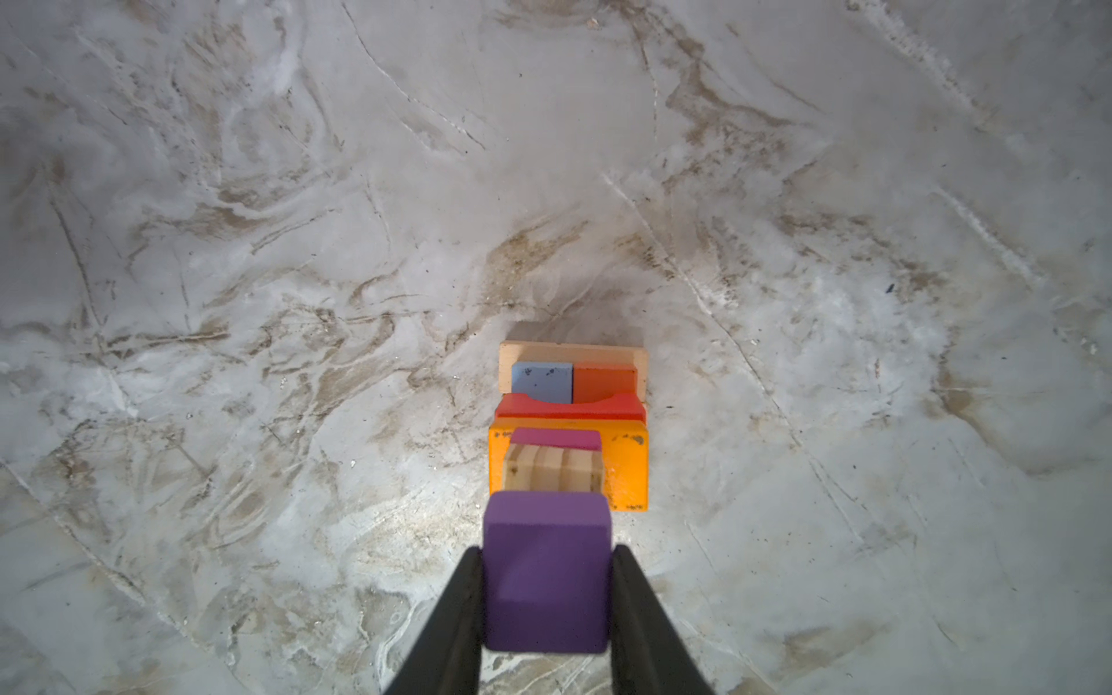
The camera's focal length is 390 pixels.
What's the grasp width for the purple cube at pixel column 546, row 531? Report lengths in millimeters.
It's about 28 mm across.

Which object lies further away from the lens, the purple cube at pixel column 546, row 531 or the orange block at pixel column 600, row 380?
Farther: the orange block

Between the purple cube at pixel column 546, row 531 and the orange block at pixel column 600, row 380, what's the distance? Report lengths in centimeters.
Around 9.9 cm.

